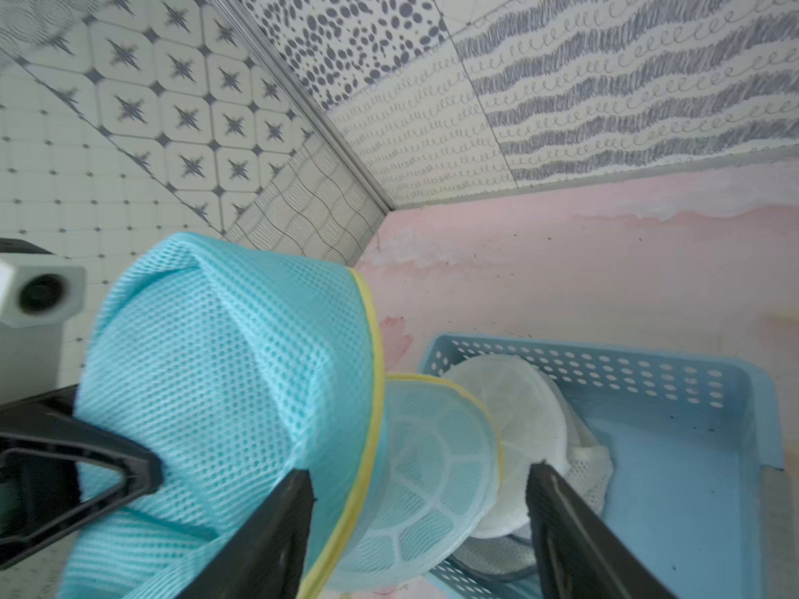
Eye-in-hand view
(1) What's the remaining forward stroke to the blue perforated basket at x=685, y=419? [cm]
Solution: 16.2 cm
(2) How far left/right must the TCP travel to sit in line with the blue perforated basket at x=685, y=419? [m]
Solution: right: 0.240 m
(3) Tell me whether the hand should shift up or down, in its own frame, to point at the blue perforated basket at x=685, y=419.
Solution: down
